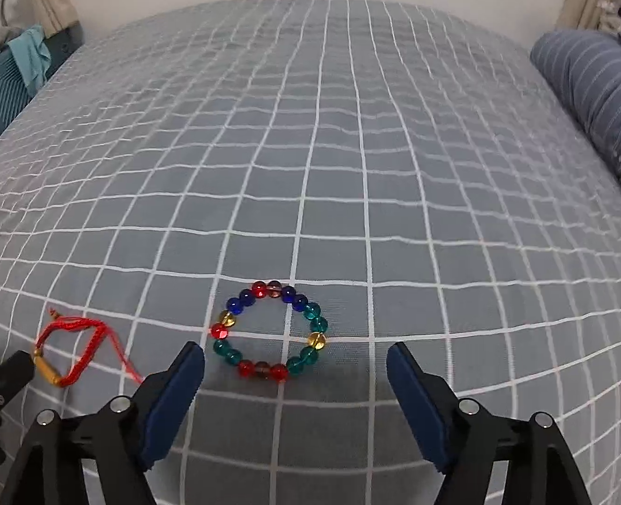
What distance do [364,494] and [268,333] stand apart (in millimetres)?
108

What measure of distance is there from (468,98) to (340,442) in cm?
50.1

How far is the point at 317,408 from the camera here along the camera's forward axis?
0.446 feet

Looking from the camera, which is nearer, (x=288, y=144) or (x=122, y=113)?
(x=288, y=144)

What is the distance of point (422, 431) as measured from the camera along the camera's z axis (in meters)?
0.073

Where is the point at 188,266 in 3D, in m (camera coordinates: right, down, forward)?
(-0.084, 0.009, 0.185)

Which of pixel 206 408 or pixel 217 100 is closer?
pixel 206 408

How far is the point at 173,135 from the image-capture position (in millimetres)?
282

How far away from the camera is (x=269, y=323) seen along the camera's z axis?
6.52 inches

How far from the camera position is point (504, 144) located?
30.8 cm

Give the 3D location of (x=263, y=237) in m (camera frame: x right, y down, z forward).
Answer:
(-0.033, -0.011, 0.202)

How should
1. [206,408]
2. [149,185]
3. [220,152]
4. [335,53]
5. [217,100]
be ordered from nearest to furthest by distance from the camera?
[206,408] → [149,185] → [220,152] → [217,100] → [335,53]

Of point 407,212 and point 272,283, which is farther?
point 407,212

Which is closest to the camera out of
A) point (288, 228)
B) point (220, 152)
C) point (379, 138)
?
point (288, 228)

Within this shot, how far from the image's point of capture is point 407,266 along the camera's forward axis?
0.625 feet

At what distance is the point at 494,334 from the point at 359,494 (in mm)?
132

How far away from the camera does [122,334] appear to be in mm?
152

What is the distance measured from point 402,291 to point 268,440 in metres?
0.121

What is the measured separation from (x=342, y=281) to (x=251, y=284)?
0.058 meters

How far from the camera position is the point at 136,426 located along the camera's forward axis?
2.27 inches

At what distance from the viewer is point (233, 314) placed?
166 mm

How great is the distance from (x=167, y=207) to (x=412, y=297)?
0.654ft

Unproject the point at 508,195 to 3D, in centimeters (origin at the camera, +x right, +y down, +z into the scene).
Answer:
(20.9, -6.4, 24.8)
